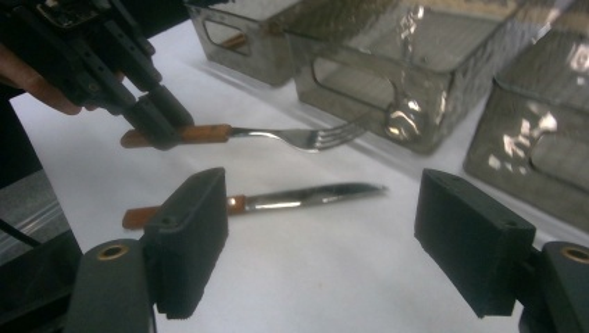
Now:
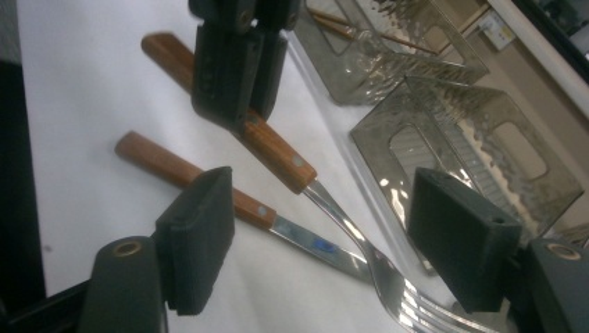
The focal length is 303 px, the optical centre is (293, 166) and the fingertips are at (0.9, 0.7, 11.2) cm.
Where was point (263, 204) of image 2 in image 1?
[232, 196]
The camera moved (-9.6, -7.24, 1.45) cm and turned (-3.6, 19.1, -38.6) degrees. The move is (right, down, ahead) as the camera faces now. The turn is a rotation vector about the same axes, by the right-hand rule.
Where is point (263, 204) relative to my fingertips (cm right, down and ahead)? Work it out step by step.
Match in image 1: (232, 196)
Lens distortion: small
With the camera's turn undone = (232, 196) rotated by (3.6, -19.1, 38.6) degrees = (123, 94)
Parallax in x = 123 - 263 = -140 px
Pixels from centre = 123 - 293 = -170 px
Depth = (focal length × move right - pixels from centre × move ahead) / parallax = (303 × (-9.6) - (-170) × 1.45) / (-140) = (-2908.8 - (-246.5)) / (-140) = -2662.3 / (-140) = 19.0 cm
Right of the camera = (x - centre x) × depth / focal length = (263 - 293) × 19.0 / 303 = -1.9 cm
Down from the camera = (y - centre y) × depth / focal length = (204 - 166) × 19.0 / 303 = 2.4 cm
From the fingertips = (right, down, depth) - fingertips = (-1.9, 2.4, 19.0) - (0.9, 0.7, 11.2) = (-2.8, 1.7, 7.8) cm
Between the fingers? no
